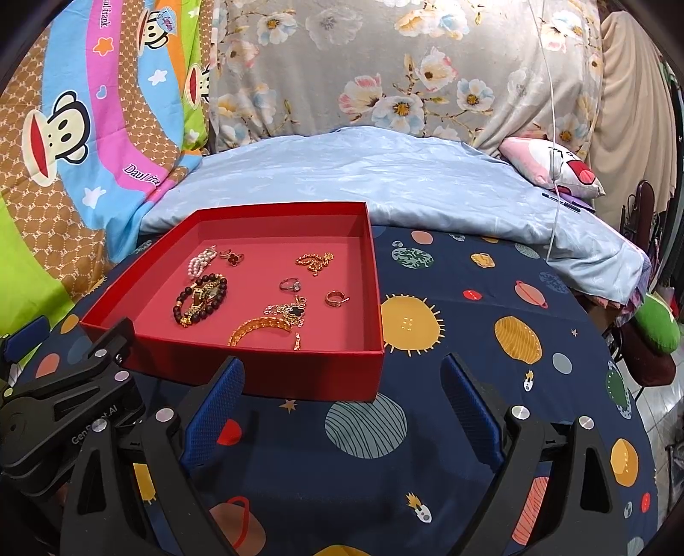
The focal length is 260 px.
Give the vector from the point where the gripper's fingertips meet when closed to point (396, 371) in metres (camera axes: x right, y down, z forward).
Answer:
(0.036, 0.022, 0.048)

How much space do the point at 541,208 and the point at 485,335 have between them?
17.87 inches

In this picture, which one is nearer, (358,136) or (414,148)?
(414,148)

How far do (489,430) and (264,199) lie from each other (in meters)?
0.405

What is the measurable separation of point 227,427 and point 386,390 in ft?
0.349

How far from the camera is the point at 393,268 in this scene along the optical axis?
0.937 feet

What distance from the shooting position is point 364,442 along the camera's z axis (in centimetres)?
13.5

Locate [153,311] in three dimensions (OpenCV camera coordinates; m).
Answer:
(-0.197, 0.024, 0.222)

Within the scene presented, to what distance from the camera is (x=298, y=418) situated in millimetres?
147

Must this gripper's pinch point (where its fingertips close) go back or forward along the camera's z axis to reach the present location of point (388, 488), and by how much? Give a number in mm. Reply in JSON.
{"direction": "back", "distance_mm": 18}

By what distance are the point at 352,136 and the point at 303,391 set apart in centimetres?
102.8

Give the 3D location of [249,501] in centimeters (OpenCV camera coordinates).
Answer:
(-5.1, 11.5, 10.2)

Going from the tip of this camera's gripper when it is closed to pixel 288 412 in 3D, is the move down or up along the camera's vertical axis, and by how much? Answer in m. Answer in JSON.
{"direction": "down", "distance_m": 0.041}

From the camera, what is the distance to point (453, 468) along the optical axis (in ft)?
0.384

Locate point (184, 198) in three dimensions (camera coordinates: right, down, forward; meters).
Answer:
(-0.300, -0.168, 0.414)

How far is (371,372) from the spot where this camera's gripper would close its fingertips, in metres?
0.018

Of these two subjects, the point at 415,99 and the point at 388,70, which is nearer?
the point at 388,70

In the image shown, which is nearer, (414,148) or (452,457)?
(452,457)

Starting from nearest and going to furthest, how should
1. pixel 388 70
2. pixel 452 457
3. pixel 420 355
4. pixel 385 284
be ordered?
pixel 452 457 → pixel 420 355 → pixel 385 284 → pixel 388 70

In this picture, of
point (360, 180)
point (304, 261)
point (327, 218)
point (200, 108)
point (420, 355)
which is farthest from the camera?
point (200, 108)

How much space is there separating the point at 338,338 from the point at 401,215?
0.732 feet

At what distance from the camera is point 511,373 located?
169 millimetres

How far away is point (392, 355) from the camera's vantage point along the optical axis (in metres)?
0.189

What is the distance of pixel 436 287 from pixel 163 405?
0.264m

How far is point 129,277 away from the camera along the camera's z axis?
0.659ft

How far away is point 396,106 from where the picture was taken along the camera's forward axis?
88.1 centimetres

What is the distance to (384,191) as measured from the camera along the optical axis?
0.413 meters
